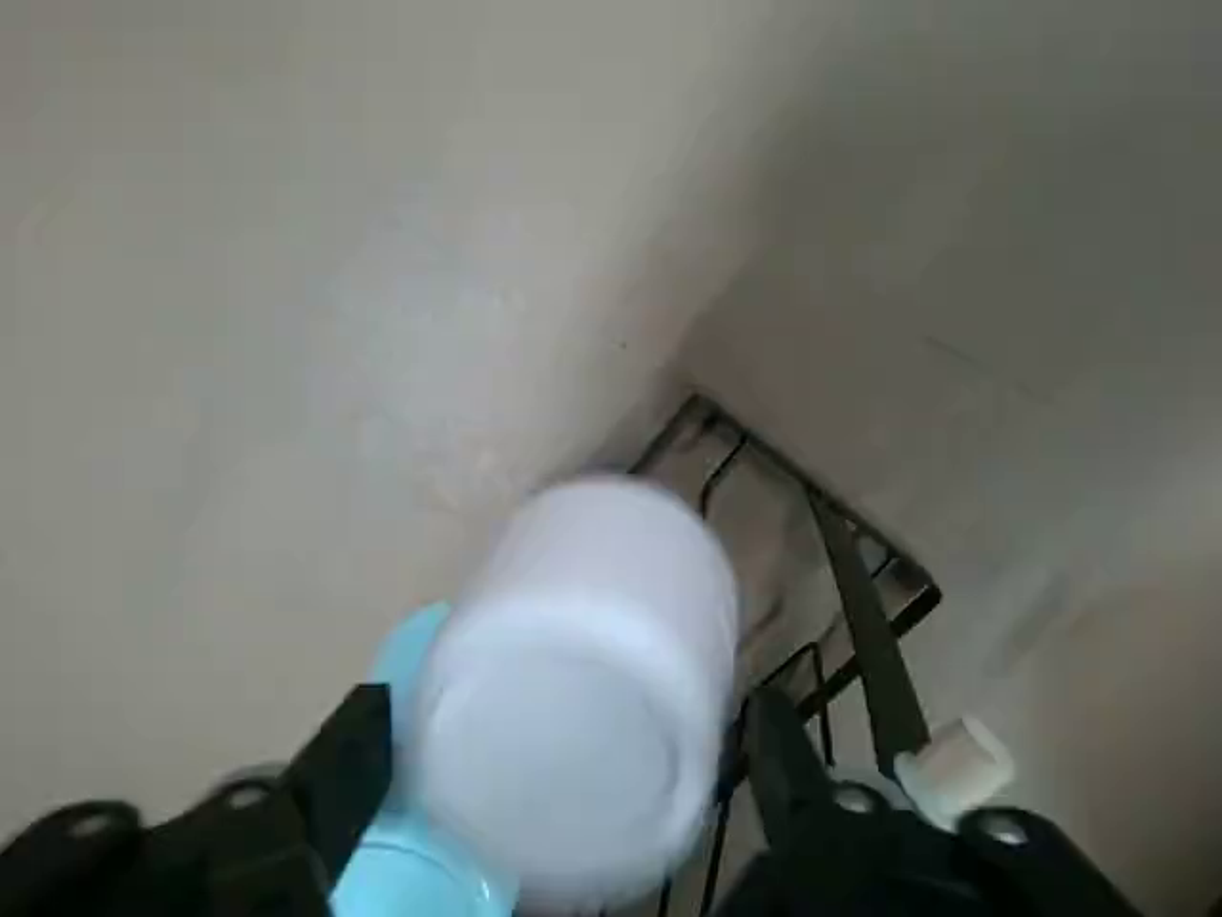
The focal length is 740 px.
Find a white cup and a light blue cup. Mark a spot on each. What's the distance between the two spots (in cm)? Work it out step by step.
White cup: pixel (579, 677), depth ≈ 15.0 cm
Light blue cup: pixel (409, 870), depth ≈ 16.2 cm
Difference across the image ≈ 6.0 cm
Depth difference = 16.2 - 15.0 = 1.2 cm
Straight-line distance = sqrt(difference across the image^2 + depth difference^2) = sqrt(6.0^2 + 1.2^2) = 6.1 cm
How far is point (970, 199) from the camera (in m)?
0.27
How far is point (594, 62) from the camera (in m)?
0.27
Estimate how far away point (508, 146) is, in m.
0.28
